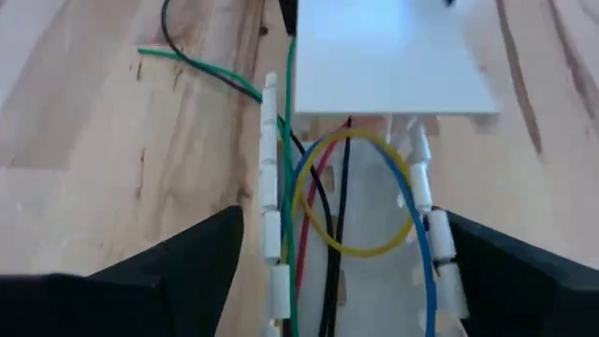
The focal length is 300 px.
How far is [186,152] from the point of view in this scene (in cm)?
14.4

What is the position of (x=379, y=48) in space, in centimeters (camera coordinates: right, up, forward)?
(2.4, 3.8, 9.3)

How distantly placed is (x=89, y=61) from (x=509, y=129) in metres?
0.231

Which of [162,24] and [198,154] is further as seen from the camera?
[162,24]

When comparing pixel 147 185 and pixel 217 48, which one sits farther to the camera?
pixel 217 48

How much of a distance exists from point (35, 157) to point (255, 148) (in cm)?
10.4

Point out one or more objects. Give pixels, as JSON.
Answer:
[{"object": "white slotted channel", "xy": [270, 225]}]

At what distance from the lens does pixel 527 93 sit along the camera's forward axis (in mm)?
165

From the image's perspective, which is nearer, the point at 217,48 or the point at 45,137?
the point at 45,137

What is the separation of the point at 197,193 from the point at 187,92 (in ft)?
0.194

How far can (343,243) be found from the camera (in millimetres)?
127

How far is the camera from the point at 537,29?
189mm

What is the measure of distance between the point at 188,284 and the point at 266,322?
0.184 feet

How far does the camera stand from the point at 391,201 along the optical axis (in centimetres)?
13.6

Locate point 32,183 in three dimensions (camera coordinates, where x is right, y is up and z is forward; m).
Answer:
(-0.123, -0.005, 0.136)

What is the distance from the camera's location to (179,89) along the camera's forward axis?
0.527ft

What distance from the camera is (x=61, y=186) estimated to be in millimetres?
136

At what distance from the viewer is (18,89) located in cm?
16.0
